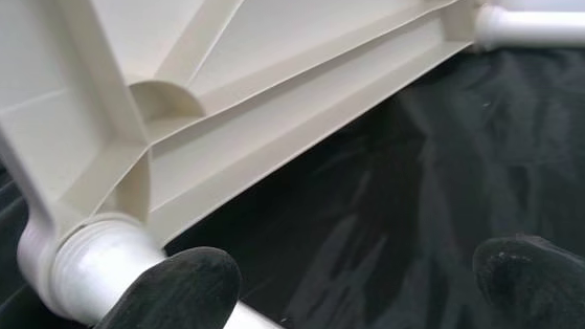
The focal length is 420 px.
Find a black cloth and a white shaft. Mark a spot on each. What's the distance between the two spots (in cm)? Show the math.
Black cloth: at (352, 244), depth ≈ 23.4 cm
White shaft: at (501, 27), depth ≈ 43.4 cm
Offset in the image plane ≈ 26.8 cm
Depth offset = 43.4 - 23.4 = 20.0 cm
Straight-line distance = √(offset in the image plane² + depth offset²) = √(26.8² + 20.0²) = 33.4 cm
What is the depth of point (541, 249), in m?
0.083
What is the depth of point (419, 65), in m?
0.397
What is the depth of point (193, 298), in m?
0.077
